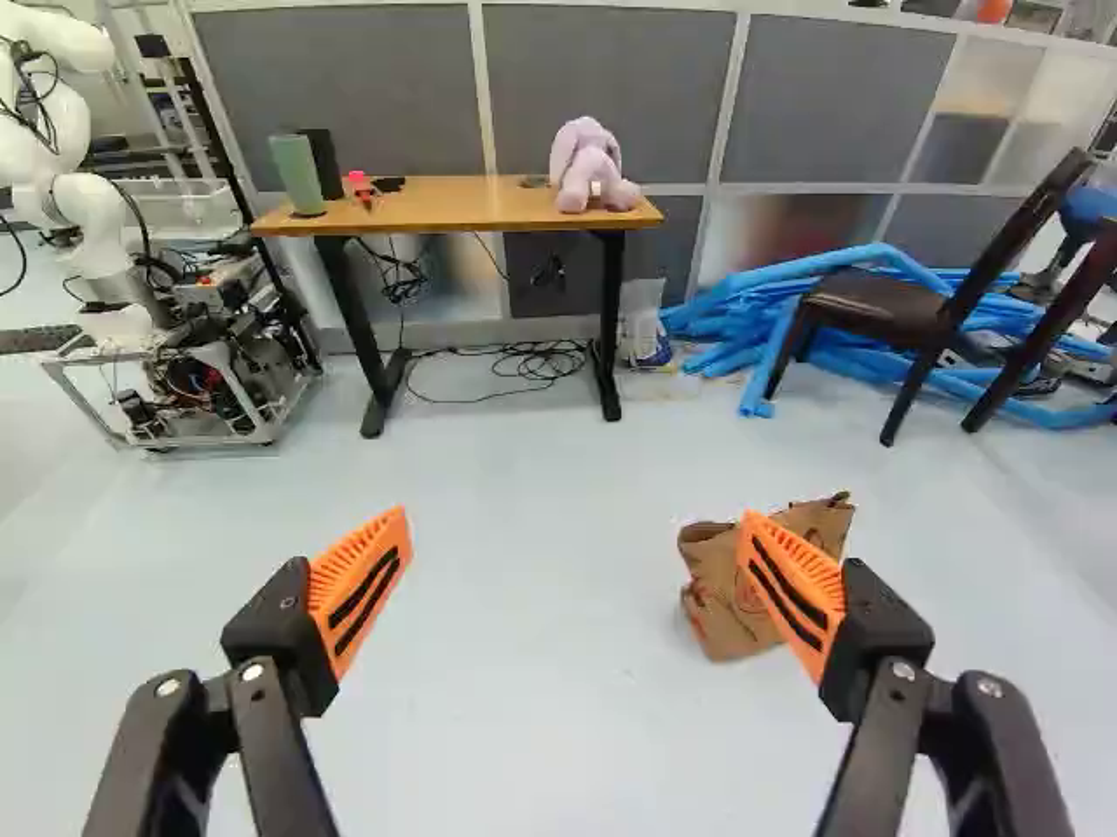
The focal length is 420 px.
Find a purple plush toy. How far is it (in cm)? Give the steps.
Pixel: (592, 166)
Edge pixels: (571, 121), (600, 203)
Size in pixels = √((600 − 571)² + (203 − 121)²) = 87 px
Real size ≈ 23.6 cm
Depth = focal length × real size / size in pixels = 420 × 23.6 / 87 = 113.9 cm
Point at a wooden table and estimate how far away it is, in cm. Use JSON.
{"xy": [458, 210], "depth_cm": 116.3}
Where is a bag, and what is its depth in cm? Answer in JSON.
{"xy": [725, 611], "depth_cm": 87.7}
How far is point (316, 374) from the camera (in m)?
1.657
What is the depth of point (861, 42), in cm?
136.1
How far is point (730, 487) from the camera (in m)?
1.328
